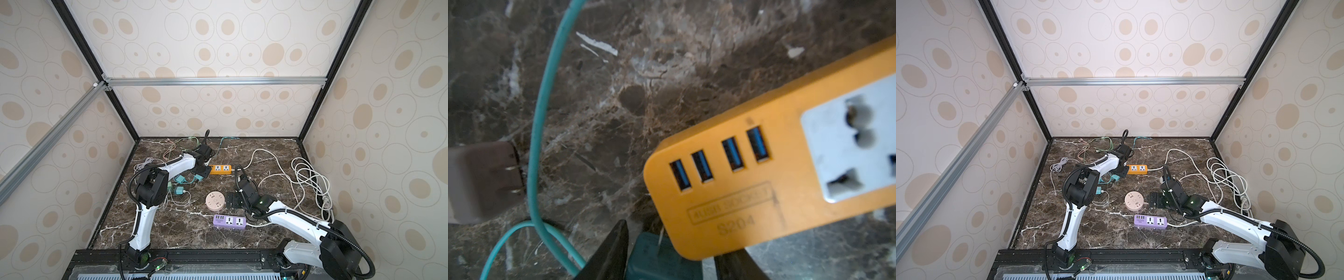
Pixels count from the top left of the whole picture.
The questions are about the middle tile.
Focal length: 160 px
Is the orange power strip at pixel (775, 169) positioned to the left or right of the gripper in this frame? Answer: Right, I think.
